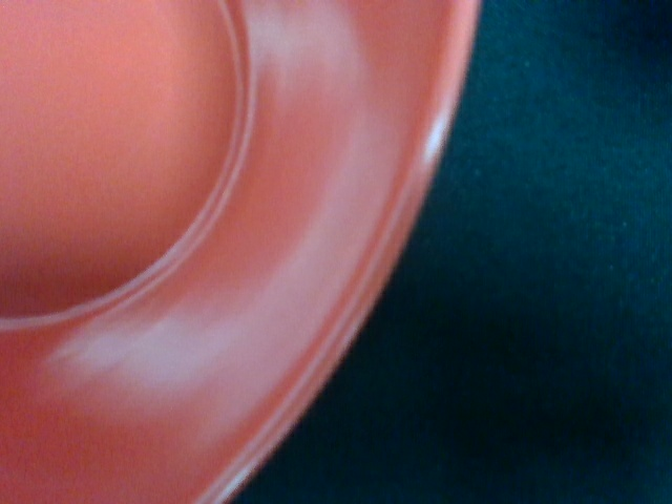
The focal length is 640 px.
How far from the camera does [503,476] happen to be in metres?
0.12

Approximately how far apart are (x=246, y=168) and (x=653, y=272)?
3.11 inches

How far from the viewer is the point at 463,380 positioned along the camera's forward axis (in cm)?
12.2

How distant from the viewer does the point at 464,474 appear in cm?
12.2

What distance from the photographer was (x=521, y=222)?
0.12 meters

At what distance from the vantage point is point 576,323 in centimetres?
12.2

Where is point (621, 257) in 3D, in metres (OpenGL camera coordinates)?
(0.054, -0.001, -0.122)

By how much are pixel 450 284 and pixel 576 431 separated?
0.119 feet

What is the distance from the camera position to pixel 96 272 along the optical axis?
4.78 inches

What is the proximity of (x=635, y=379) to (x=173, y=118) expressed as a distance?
0.10 m

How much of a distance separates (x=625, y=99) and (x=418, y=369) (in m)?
0.06

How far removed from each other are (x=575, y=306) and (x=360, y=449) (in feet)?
0.16

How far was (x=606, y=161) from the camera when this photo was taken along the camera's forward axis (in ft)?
0.40

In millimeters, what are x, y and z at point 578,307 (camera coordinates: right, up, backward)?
(46, -10, -122)

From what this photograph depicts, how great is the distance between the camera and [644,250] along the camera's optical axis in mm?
122

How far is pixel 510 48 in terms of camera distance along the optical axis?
12.2 centimetres

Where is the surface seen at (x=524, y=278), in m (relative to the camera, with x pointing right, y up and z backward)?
(0.036, -0.005, -0.122)

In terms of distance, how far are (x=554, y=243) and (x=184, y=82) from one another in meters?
0.08
